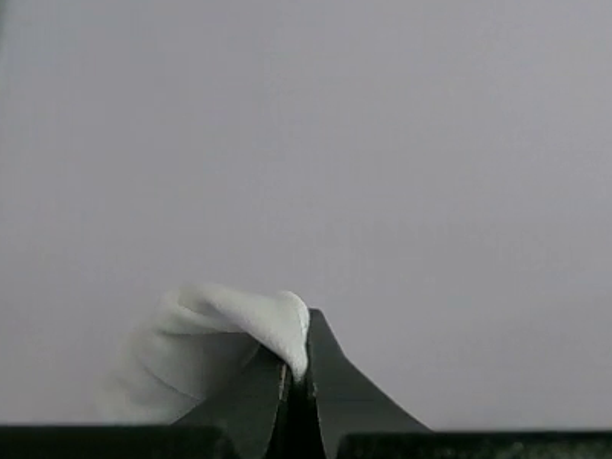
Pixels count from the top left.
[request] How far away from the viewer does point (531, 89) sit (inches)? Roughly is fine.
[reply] ~23 inches
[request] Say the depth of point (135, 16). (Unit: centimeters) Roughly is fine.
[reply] ~54 centimeters
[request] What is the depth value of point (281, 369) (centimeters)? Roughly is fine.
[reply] ~10 centimeters
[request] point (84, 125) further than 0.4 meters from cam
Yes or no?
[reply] yes
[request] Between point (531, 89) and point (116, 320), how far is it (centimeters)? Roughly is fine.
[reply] ~48 centimeters
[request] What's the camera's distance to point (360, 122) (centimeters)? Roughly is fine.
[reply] ~58 centimeters
